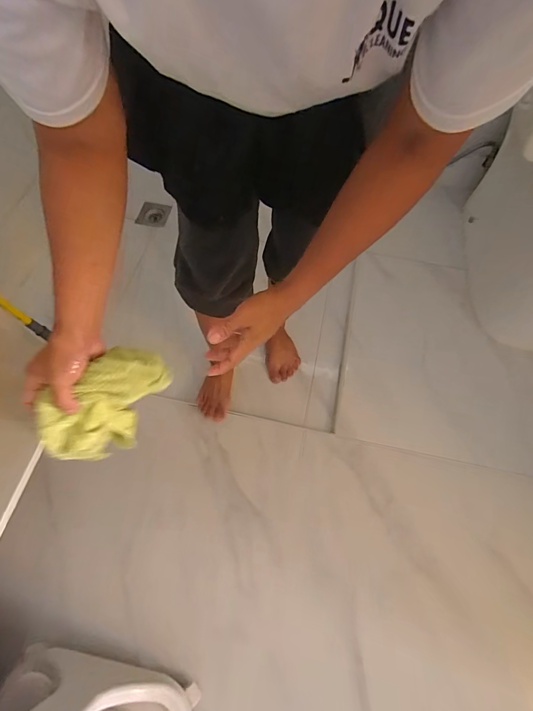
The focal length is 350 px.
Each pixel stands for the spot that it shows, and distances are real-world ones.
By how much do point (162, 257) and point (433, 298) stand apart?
0.864 m

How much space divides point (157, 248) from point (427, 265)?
0.877 meters

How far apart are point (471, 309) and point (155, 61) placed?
1010 millimetres

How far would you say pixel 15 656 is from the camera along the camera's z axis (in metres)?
0.645

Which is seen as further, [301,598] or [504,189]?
[504,189]

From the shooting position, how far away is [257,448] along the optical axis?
83.9cm

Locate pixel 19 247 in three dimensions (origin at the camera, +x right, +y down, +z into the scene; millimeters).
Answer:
(-671, -294, 952)

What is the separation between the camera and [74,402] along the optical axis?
0.397m

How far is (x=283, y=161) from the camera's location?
1.737 feet

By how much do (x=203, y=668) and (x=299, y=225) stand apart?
813 mm

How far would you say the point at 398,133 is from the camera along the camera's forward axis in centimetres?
32.4

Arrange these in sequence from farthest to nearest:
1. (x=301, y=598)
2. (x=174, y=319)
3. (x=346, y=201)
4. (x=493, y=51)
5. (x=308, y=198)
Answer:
(x=174, y=319) > (x=301, y=598) > (x=308, y=198) > (x=346, y=201) > (x=493, y=51)

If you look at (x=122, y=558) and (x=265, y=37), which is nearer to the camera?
(x=265, y=37)

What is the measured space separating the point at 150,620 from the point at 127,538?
0.160 meters

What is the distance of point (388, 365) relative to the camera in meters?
1.114

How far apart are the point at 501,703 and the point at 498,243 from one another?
3.388 feet

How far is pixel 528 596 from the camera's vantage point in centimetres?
68.8

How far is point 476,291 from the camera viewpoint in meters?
1.013

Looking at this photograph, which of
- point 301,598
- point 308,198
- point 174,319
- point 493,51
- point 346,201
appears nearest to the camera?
point 493,51

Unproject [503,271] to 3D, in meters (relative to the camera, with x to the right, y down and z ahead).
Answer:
(0.647, -0.228, 0.955)

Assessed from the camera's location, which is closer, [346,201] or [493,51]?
[493,51]

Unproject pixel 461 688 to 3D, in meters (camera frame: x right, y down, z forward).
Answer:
(0.334, 0.570, 0.600)

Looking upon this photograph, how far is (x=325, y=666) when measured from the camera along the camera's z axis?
65.3 centimetres
